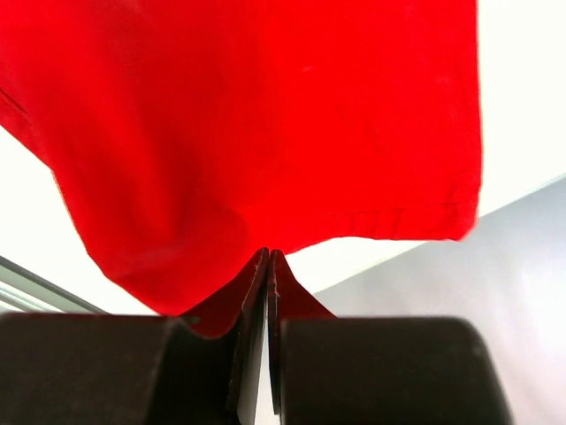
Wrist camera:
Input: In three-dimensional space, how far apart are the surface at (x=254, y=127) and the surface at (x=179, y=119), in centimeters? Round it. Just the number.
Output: 3
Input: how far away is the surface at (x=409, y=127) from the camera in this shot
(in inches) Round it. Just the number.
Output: 6
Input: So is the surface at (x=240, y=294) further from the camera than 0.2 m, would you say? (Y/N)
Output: N
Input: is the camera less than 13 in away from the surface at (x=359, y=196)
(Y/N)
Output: Y
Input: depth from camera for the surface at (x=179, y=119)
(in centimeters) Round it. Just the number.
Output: 15
